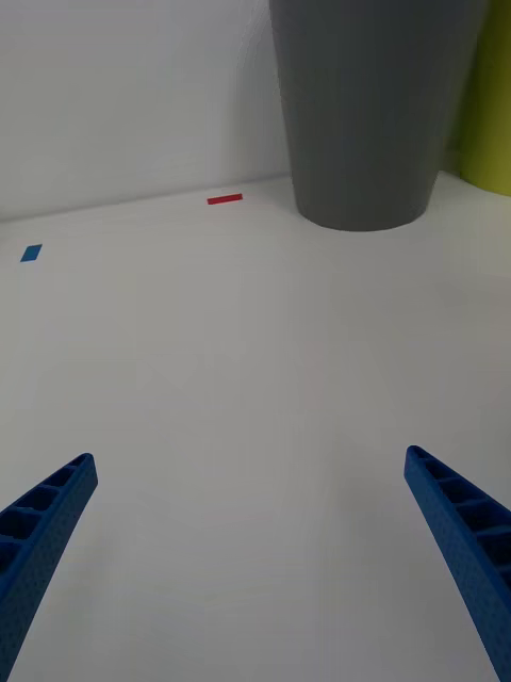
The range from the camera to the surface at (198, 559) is twenty-two centimetres.
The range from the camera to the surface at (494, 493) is twenty-three centimetres.
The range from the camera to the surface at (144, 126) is fifty-two centimetres.
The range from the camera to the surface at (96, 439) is twenty-eight centimetres.
